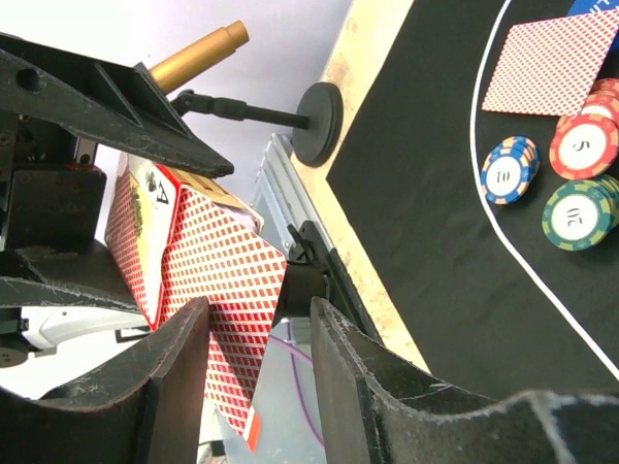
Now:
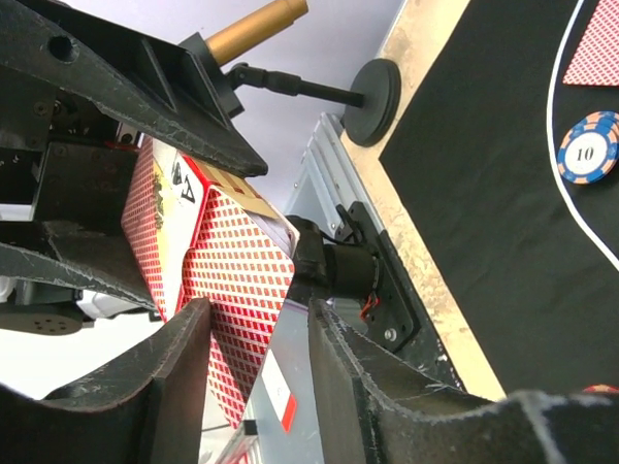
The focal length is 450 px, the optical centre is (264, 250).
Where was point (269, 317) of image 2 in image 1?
moved
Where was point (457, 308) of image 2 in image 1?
[402, 323]
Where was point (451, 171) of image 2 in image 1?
[390, 191]
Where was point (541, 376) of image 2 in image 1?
[478, 386]
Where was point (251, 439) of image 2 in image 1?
[219, 460]
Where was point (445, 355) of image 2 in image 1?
hidden
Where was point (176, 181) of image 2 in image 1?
moved
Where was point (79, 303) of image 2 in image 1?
[25, 334]
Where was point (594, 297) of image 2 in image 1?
[519, 310]
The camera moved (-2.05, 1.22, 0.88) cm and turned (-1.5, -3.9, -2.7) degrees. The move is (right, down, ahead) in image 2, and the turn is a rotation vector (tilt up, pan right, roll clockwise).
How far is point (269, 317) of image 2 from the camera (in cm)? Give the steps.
Match in image 1: it moved, so can't triangulate
Depth ≈ 12.1 cm
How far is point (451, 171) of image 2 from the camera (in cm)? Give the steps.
Match in image 1: (390, 191)
Lens distortion: small
With the camera's turn undone = (390, 191) rotated by (1.5, 3.9, 2.7) degrees = (427, 184)
Shift in x = 427 - 451 = -24 px
Pixels from centre = 427 - 264 = 163 px
Depth = (focal length × move right - pixels from centre × move ahead) / shift = (450 × (-2.05) - 163 × 0.88) / (-24) = (-922.5 - 143.44) / (-24) = -1065.94 / (-24) = 44.4 cm
